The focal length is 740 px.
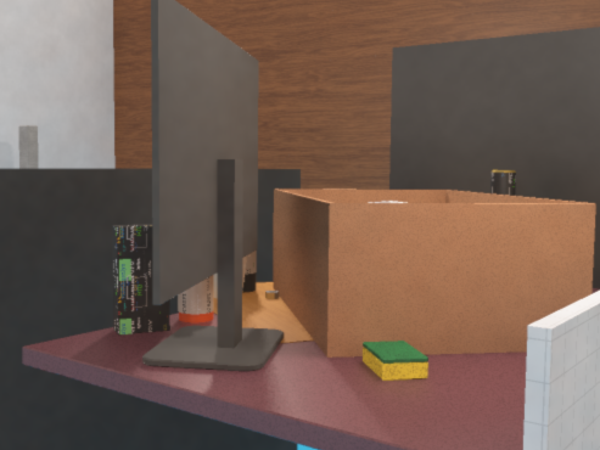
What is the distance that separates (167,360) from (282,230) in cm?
54.8

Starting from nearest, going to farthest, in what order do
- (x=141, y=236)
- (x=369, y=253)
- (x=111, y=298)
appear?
(x=369, y=253) → (x=141, y=236) → (x=111, y=298)

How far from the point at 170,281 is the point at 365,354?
1.039 feet

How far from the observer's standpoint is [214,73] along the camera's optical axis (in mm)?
1023

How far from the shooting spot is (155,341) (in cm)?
114.3

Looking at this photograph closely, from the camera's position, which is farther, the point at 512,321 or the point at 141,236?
the point at 141,236

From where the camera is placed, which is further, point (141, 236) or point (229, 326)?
point (141, 236)

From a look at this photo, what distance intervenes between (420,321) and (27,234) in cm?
82.0

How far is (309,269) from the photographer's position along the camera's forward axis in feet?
3.913

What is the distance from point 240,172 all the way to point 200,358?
0.896ft

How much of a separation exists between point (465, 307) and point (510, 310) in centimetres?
7.0

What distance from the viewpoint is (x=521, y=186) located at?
70.61 inches

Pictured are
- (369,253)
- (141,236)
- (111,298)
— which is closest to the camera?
(369,253)

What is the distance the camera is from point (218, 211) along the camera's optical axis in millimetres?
1047

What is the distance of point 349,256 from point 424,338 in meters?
0.166

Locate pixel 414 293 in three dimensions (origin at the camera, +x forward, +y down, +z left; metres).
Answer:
(1.069, 0.099, -0.164)

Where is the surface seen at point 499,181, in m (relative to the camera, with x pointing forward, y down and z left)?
(1.635, -0.094, -0.436)

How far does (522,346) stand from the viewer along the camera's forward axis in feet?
3.621

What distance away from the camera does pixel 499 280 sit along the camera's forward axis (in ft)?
3.574

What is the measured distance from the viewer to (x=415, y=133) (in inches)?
76.70

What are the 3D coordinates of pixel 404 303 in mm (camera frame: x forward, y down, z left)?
(1068, 113, -150)

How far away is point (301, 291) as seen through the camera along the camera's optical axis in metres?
1.274

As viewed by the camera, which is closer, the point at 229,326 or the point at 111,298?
the point at 229,326
